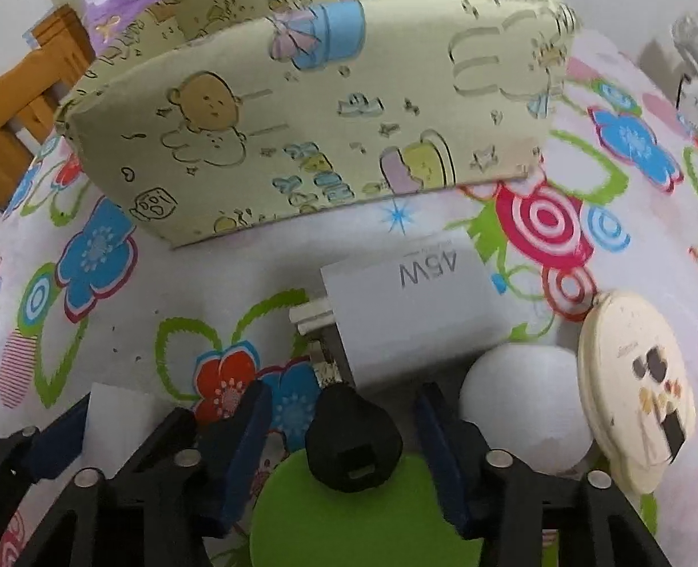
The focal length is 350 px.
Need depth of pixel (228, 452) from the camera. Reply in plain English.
The depth is 7.5 cm.

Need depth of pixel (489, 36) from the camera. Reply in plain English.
The depth is 8.7 cm.

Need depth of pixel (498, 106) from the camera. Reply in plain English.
The depth is 11.4 cm.

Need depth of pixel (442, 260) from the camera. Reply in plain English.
The depth is 11.9 cm.

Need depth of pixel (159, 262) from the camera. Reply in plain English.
The depth is 16.8 cm.

